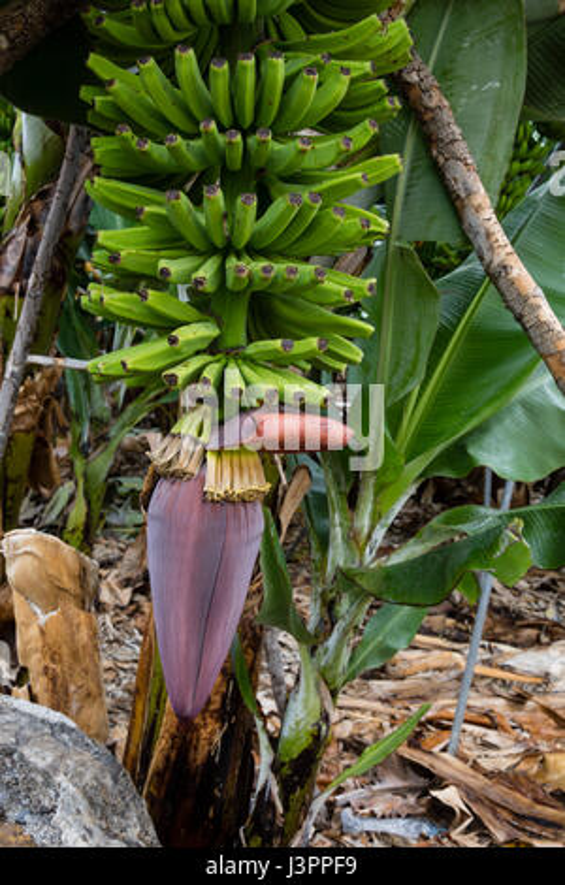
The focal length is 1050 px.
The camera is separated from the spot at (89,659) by 1.72 m.
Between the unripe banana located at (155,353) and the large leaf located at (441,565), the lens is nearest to the unripe banana.
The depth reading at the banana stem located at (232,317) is 1.08 m.
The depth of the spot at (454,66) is 1.44 m.
